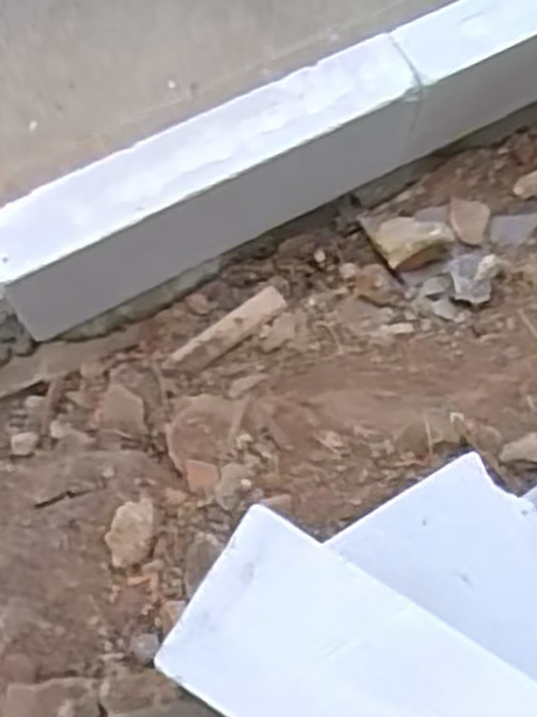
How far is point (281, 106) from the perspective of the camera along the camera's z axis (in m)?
1.092

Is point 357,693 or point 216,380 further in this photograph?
point 216,380

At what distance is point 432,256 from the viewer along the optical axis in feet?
3.865

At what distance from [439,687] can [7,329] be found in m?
0.880

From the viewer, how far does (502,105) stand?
1.269 metres

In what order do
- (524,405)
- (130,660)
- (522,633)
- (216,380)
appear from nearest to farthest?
1. (522,633)
2. (130,660)
3. (524,405)
4. (216,380)

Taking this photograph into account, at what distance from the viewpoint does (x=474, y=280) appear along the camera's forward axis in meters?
1.138

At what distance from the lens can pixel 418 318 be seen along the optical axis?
116.8 centimetres

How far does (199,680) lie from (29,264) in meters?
0.671

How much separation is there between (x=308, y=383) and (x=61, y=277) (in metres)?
0.337

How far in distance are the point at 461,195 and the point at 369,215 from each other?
15.4 cm

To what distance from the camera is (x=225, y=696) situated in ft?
1.455

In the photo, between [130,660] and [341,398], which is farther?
[341,398]

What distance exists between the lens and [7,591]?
0.905 meters

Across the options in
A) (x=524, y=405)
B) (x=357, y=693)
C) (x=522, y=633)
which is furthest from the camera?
(x=524, y=405)

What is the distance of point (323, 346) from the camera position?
45.50 inches

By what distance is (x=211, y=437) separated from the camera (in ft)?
3.111

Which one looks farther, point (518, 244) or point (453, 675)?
point (518, 244)

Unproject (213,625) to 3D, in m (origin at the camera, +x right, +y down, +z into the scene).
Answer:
(-0.028, 0.137, 0.452)

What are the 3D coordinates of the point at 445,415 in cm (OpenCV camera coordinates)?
(19.4, 6.2, 94.7)

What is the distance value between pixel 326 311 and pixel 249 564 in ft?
2.421

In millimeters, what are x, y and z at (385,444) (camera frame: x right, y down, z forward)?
(124, 90, 918)

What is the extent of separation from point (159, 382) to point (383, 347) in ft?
0.984
